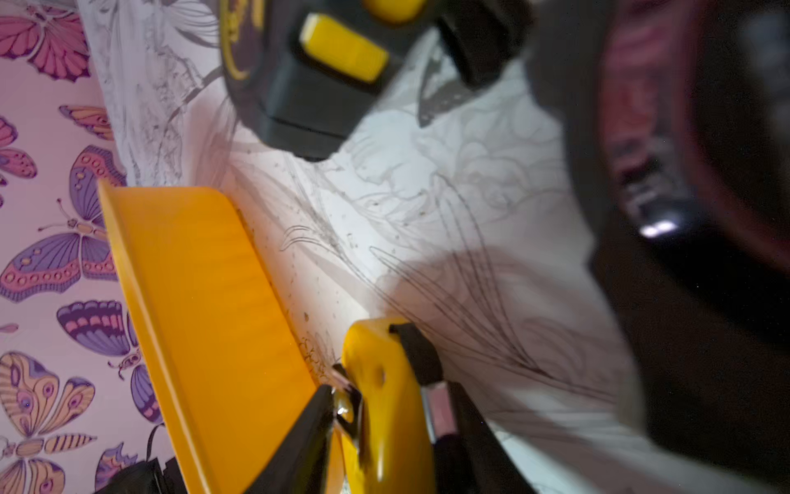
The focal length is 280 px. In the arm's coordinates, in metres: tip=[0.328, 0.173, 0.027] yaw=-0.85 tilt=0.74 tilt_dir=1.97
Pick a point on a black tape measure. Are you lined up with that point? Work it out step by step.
Black tape measure: pixel (314, 57)
Spot straight below the gripper: (390, 400)
Gap right in the image ≈ -0.009 m
Gap up in the image ≈ 0.096 m
Image right, in the arm's axes = (cos(yaw), sin(yaw)) = (cos(-0.85), sin(-0.85)) = (0.660, -0.751)
Image up, in the arm's axes = (-sin(yaw), cos(yaw)) = (0.751, 0.660)
Move = gap right · image right + gap up · image up = -0.009 · (0.660, -0.751) + 0.096 · (0.751, 0.660) = (0.066, 0.070) m
Goal = tip + move = (0.328, 0.173) + (0.066, 0.070) = (0.394, 0.243) m
Distance to move = √(0.066² + 0.070²) = 0.096 m
Lined up (within 0.02 m)? 0.096 ≥ 0.02, so no
